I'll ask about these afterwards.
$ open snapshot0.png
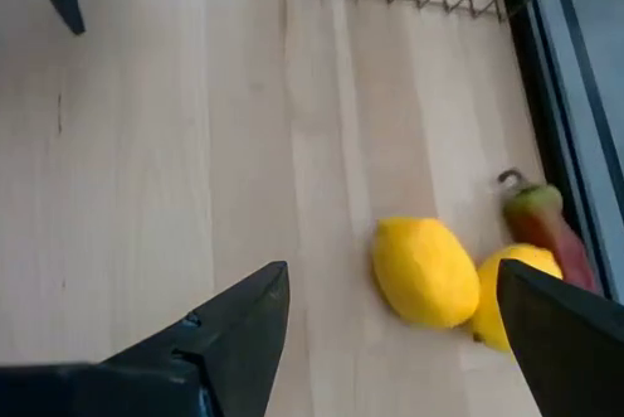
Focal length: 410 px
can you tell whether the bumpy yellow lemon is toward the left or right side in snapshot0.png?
right
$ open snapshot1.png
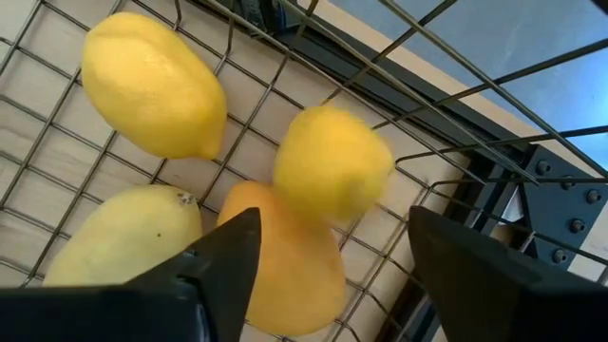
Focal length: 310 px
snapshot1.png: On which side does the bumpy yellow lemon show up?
left
